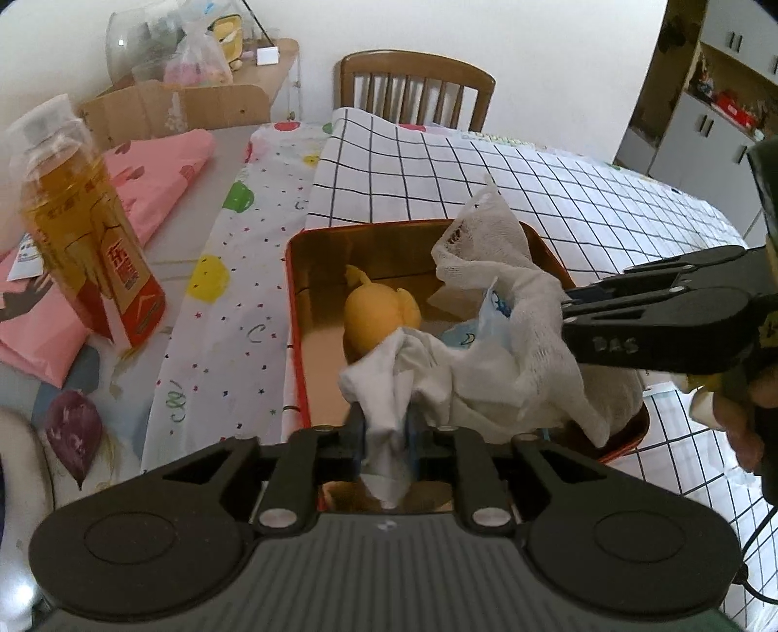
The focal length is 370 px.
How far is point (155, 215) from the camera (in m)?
0.30
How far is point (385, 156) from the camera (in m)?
0.42
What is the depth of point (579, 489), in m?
0.06
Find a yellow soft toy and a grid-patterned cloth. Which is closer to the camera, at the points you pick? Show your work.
Yellow soft toy: at (374, 310), depth ≈ 21.2 cm
Grid-patterned cloth: at (603, 218), depth ≈ 40.6 cm
Compare the depths: 21.2 < 40.6
Answer: yellow soft toy
